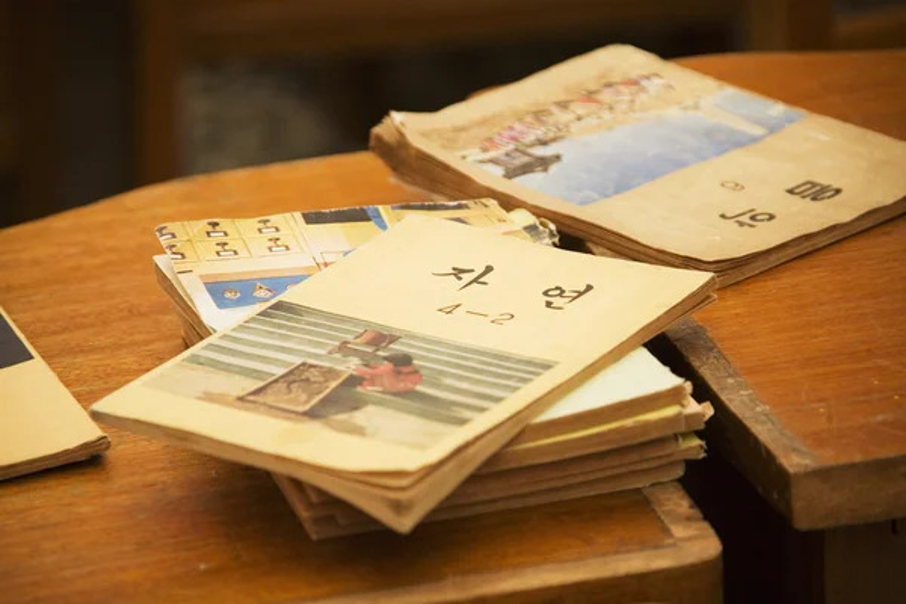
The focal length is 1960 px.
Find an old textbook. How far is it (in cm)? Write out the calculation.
Location: (405, 361)
Edge pixels: (97, 416), (713, 280)
Size in the image = √((713 - 97)² + (416 - 280)²) = 631 px
Real size ≈ 23.0 cm
Depth = focal length × real size / size in the image = 1960 × 23.0 / 631 = 71.4 cm
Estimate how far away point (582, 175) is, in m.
0.920
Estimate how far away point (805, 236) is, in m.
0.856
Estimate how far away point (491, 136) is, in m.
0.975
